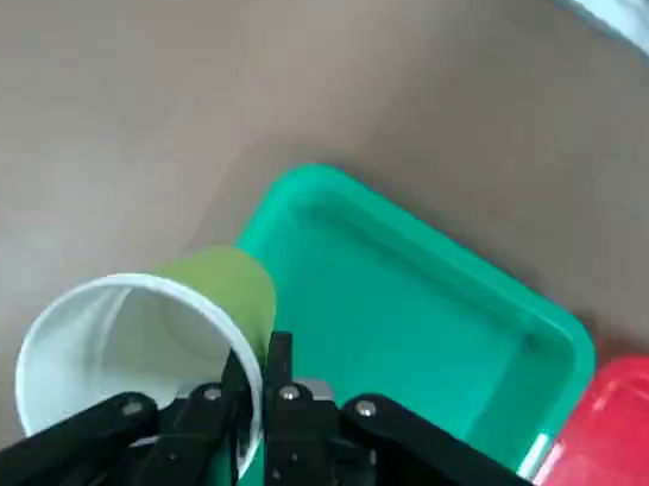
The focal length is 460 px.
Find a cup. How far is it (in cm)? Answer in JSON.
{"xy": [157, 336], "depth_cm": 18.9}
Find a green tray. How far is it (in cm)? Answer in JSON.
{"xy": [395, 313], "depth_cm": 34.1}
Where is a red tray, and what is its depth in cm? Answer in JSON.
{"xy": [611, 443], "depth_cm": 35.0}
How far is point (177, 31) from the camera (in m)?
0.327
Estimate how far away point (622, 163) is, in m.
0.347
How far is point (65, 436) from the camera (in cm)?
9.3
